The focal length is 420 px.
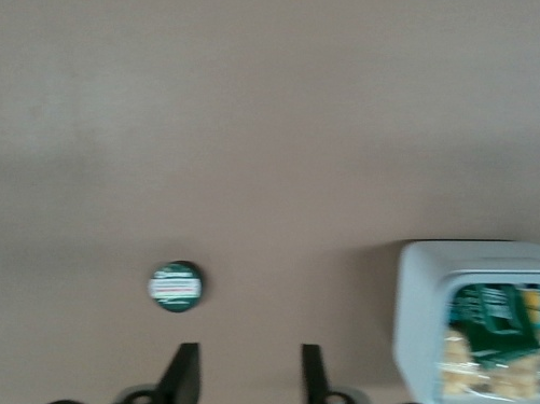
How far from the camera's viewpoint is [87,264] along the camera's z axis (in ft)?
1.451

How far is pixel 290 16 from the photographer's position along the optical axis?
39.6 centimetres

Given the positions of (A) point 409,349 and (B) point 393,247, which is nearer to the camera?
(A) point 409,349

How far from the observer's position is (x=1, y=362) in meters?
0.465

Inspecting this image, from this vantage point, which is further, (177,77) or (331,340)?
(331,340)

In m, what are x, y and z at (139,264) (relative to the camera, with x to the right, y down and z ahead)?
(-0.138, 0.067, 0.441)

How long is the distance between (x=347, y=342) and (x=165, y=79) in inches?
13.03

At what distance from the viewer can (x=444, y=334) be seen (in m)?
0.313

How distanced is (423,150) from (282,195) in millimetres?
145

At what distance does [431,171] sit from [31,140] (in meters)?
0.400

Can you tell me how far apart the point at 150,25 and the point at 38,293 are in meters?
0.304

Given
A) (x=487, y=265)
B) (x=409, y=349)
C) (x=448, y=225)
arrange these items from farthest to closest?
(x=448, y=225) → (x=409, y=349) → (x=487, y=265)

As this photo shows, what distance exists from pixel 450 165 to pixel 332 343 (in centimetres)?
22.4

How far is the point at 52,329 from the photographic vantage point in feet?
1.496

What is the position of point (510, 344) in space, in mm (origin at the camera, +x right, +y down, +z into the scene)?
(188, 111, 316)

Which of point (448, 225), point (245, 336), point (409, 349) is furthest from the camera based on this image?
point (245, 336)

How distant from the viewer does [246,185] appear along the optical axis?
0.424 m

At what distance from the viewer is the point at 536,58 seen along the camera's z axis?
39.6cm

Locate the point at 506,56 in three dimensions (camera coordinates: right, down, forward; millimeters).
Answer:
(222, -137, 396)

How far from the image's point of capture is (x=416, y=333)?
36.5 centimetres

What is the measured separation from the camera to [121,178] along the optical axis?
1.398 feet

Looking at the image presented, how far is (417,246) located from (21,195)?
40.5 centimetres
